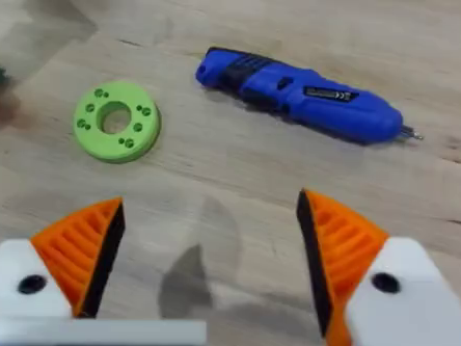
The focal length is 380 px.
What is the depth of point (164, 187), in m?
0.395
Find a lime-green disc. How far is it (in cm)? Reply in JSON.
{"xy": [120, 147], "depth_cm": 39.0}
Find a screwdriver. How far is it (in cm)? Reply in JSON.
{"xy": [287, 89], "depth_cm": 37.2}
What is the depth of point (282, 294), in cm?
35.9
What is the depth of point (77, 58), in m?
0.446
